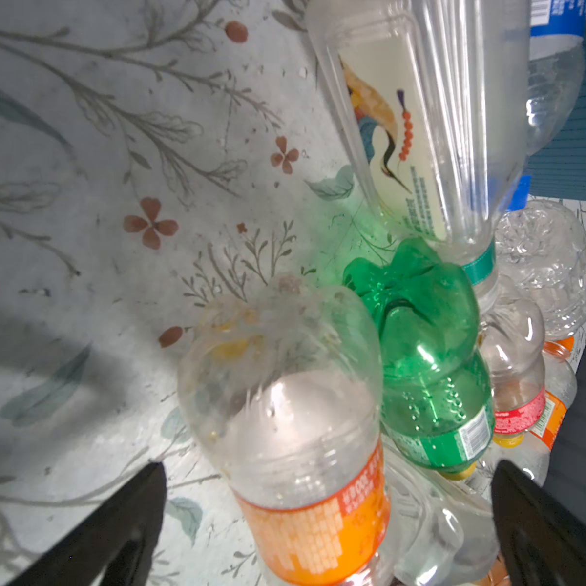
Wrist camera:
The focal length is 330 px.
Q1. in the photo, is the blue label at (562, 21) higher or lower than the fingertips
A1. higher

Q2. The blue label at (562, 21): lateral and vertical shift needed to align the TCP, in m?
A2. 0.100 right; 0.121 up

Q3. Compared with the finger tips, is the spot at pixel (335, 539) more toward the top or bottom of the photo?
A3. bottom

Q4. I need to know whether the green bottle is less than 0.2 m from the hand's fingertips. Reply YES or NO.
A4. YES

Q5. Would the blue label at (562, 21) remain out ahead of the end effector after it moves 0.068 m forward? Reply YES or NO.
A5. YES

